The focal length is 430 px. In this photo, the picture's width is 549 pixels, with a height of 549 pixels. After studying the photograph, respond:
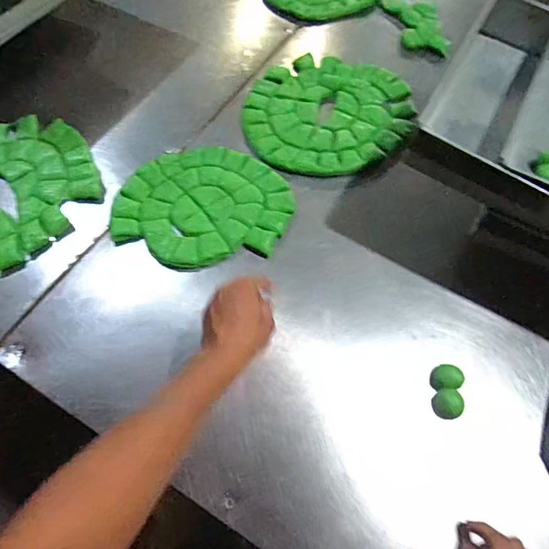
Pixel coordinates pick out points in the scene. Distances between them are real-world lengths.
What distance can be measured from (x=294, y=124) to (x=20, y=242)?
0.48 m

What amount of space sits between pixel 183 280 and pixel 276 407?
21.9cm

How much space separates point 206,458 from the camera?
1.678ft

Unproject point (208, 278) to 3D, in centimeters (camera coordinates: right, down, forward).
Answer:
(-9.5, 0.6, 61.9)

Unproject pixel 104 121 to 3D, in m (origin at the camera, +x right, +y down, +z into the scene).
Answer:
(-0.339, -0.305, 0.858)

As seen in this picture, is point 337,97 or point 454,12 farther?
point 454,12

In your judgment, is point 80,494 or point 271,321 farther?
point 271,321

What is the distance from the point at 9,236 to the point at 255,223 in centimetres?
36.8

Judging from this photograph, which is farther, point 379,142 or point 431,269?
point 379,142

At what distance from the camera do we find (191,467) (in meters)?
0.50

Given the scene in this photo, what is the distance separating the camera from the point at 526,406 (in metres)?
0.56

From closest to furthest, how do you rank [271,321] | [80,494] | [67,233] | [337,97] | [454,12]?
[80,494], [271,321], [67,233], [337,97], [454,12]

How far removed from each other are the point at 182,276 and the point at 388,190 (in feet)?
1.05

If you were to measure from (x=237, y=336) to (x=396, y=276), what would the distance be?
30.2cm

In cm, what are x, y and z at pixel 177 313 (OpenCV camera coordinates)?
(-13.3, 5.3, 59.0)

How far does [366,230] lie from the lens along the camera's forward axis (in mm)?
655

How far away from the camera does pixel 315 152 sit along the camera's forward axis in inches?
28.56

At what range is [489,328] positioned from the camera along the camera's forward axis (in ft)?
1.98

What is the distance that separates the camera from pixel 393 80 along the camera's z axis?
830 mm

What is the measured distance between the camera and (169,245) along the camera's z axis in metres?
0.64

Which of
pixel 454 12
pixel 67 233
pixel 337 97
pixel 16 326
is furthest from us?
pixel 454 12

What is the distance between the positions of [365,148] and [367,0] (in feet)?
1.57

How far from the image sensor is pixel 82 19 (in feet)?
2.66
